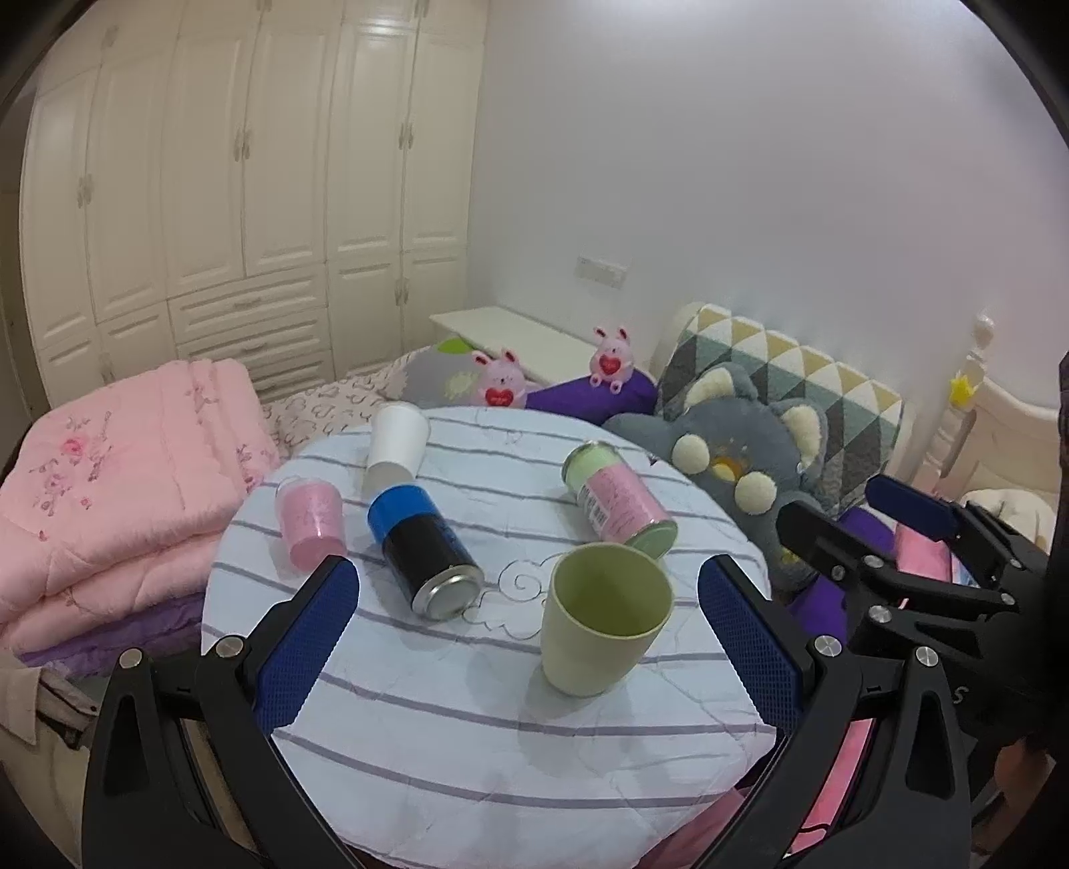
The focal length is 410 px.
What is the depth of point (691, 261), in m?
1.159
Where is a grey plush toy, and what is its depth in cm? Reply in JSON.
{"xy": [751, 454], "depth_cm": 81.1}
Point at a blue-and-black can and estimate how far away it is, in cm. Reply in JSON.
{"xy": [439, 577], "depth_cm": 28.6}
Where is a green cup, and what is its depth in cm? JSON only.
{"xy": [610, 595], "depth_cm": 28.1}
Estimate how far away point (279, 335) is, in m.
1.655
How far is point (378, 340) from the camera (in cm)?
202.2
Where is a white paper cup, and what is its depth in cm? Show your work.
Position in the image: (399, 426)
Edge pixels: (369, 448), (423, 456)
Size in pixels = √((423 − 369)² + (456 − 448)²) = 55 px
True size ≈ 6.0 cm
Depth = focal length × true size ÷ size in pixels = 410 × 6.0 ÷ 55 = 44.7 cm
